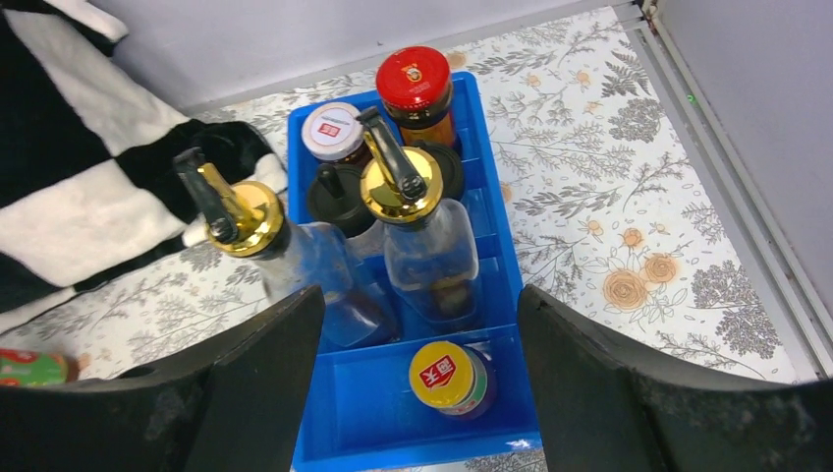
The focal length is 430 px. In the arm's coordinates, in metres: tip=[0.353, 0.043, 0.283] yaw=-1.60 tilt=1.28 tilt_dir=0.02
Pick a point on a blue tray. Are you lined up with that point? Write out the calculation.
Blue tray: pixel (368, 427)
Spot straight below the gripper: (446, 336)
Offset right in the picture ≈ -0.095 m
Offset up in the picture ≈ -0.048 m
Picture right, in the arm's axes = (cos(yaw), sin(yaw)) = (cos(-1.60), sin(-1.60)) = (-0.029, -1.000)
Picture up, in the arm's axes = (-sin(yaw), cos(yaw)) = (1.000, -0.029)
Move = offset right × picture right + offset up × picture up = -0.095 × (-0.029, -1.000) + (-0.048) × (1.000, -0.029) = (-0.045, 0.096) m
Target = tip + move = (0.353, 0.043) + (-0.045, 0.096) = (0.308, 0.139) m
Distance to move = √((-0.045)² + 0.096²) = 0.106 m
Lined up (within 0.02 m)? 0.106 ≥ 0.02, so no
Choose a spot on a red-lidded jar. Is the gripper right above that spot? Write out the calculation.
Red-lidded jar: pixel (415, 86)
Spot straight below the gripper: (446, 336)
Offset right in the picture ≈ -0.028 m
Offset up in the picture ≈ 0.221 m
Picture right, in the arm's axes = (cos(yaw), sin(yaw)) = (cos(-1.60), sin(-1.60)) = (-0.029, -1.000)
Picture up, in the arm's axes = (-sin(yaw), cos(yaw)) = (1.000, -0.029)
Move = offset right × picture right + offset up × picture up = -0.028 × (-0.029, -1.000) + 0.221 × (1.000, -0.029) = (0.222, 0.022) m
Target = tip + move = (0.353, 0.043) + (0.222, 0.022) = (0.575, 0.065) m
Distance to move = √(0.222² + 0.022²) = 0.223 m
Lined up (within 0.02 m)? 0.223 ≥ 0.02, so no
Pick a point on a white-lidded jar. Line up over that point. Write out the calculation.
White-lidded jar: pixel (331, 132)
Spot straight below the gripper: (446, 336)
Offset right in the picture ≈ -0.116 m
Offset up in the picture ≈ 0.212 m
Picture right, in the arm's axes = (cos(yaw), sin(yaw)) = (cos(-1.60), sin(-1.60)) = (-0.029, -1.000)
Picture up, in the arm's axes = (-sin(yaw), cos(yaw)) = (1.000, -0.029)
Move = offset right × picture right + offset up × picture up = -0.116 × (-0.029, -1.000) + 0.212 × (1.000, -0.029) = (0.215, 0.110) m
Target = tip + move = (0.353, 0.043) + (0.215, 0.110) = (0.568, 0.153) m
Distance to move = √(0.215² + 0.110²) = 0.242 m
Lined up before moving (within 0.02 m)? 0.242 ≥ 0.02, so no
